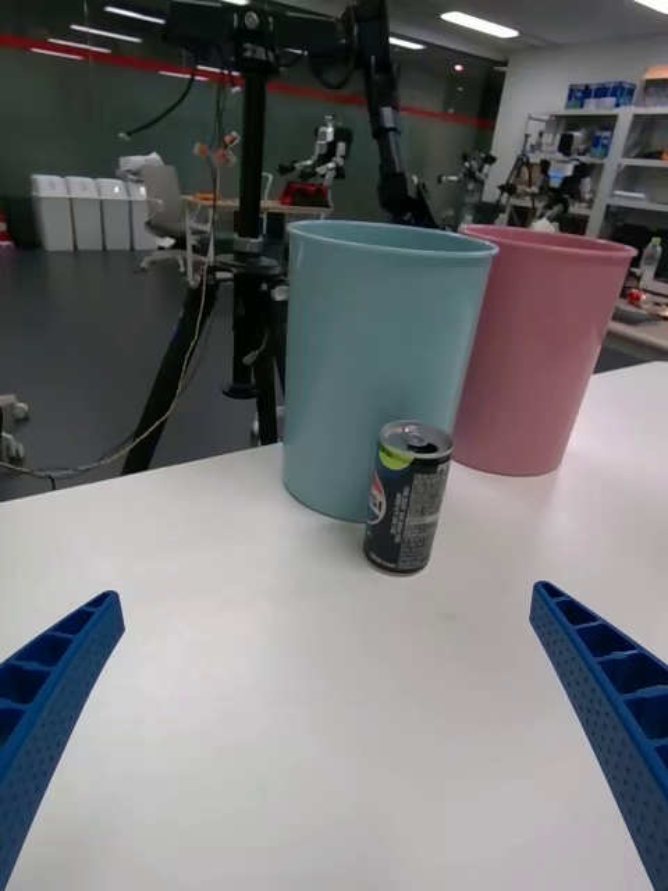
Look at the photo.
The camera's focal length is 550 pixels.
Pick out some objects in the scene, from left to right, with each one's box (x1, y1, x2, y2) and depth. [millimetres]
- white bin: [31, 174, 74, 251]; 5425 mm
- white bin: [65, 177, 103, 251]; 5579 mm
- white bin: [96, 178, 131, 251]; 5745 mm
- white bin: [128, 184, 157, 251]; 6072 mm
- gray office chair: [141, 164, 209, 281]; 5128 mm
- light blue bin: [284, 220, 497, 522]; 376 mm
- black soda can: [363, 420, 452, 575]; 361 mm
- pink bin: [454, 226, 636, 476]; 473 mm
- white shelving unit: [529, 106, 668, 237]; 6307 mm
- white shelving unit: [587, 106, 668, 235]; 6327 mm

